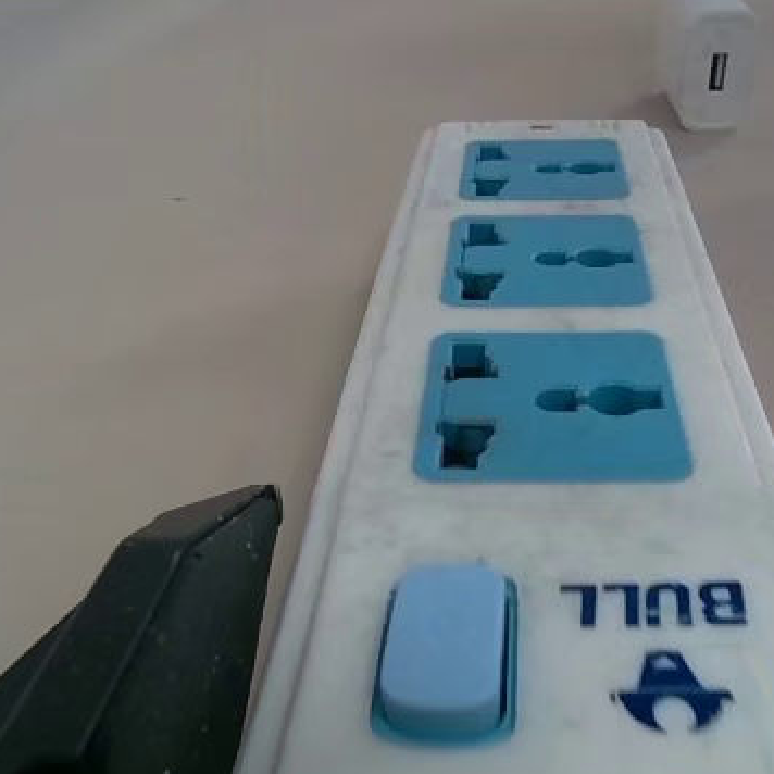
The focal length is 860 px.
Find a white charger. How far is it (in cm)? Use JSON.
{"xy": [705, 20], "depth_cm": 25.7}
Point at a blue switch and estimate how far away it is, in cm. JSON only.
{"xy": [444, 683], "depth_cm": 7.2}
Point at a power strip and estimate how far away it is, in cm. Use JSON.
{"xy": [559, 716], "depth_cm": 7.3}
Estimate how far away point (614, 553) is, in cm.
8.7
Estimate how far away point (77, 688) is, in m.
0.062
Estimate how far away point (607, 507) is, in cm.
9.3
